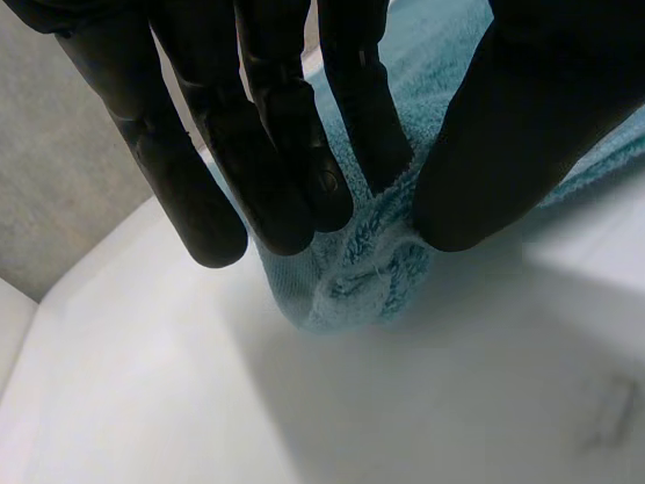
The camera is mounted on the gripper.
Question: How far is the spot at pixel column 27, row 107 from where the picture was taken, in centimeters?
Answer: 51.5

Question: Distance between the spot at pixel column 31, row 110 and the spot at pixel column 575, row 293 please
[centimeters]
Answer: 58.3

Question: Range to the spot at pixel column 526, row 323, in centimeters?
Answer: 11.0

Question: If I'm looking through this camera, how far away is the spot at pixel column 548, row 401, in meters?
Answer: 0.093

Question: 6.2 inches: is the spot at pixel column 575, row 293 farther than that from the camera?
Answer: No.

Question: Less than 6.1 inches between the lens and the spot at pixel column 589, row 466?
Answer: Yes.

